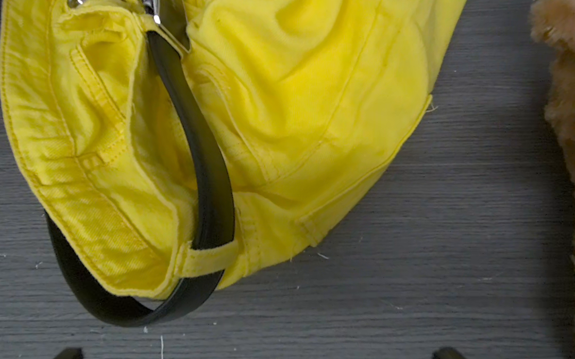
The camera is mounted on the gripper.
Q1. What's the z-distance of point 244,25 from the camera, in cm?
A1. 21 centimetres

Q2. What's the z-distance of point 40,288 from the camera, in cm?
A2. 22 centimetres

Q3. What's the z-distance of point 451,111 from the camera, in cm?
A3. 26 centimetres

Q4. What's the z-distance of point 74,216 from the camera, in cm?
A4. 20 centimetres

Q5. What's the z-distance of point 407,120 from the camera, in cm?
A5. 22 centimetres

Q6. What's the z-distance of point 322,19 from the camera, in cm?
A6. 21 centimetres

